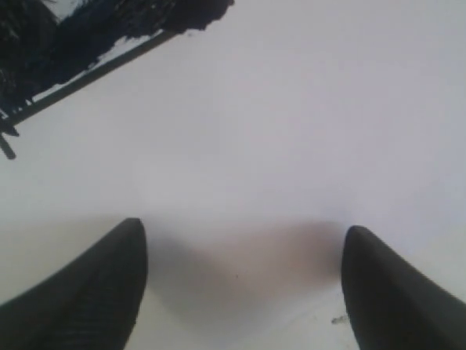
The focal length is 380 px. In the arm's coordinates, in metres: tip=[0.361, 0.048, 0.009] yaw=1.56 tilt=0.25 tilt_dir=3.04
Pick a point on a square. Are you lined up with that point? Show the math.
Square: at (87, 38)
Spot straight below the gripper: (246, 262)
Offset right in the picture ≈ -0.051 m
Offset up in the picture ≈ 0.070 m
Picture right, in the arm's axes = (cos(yaw), sin(yaw)) = (cos(1.56), sin(1.56)) = (0.011, 1.000)
Picture up, in the arm's axes = (-sin(yaw), cos(yaw)) = (-1.000, 0.011)
Move = offset right * picture right + offset up * picture up = -0.051 * (0.011, 1.000) + 0.070 * (-1.000, 0.011) = (-0.071, -0.050) m
Goal = tip + move = (0.361, 0.048) + (-0.071, -0.050) = (0.290, -0.002) m
Length of the move = sqrt((-0.071)^2 + (-0.050)^2) = 0.087 m
Lined up (within 0.02 m)? 0.087 >= 0.02, so no
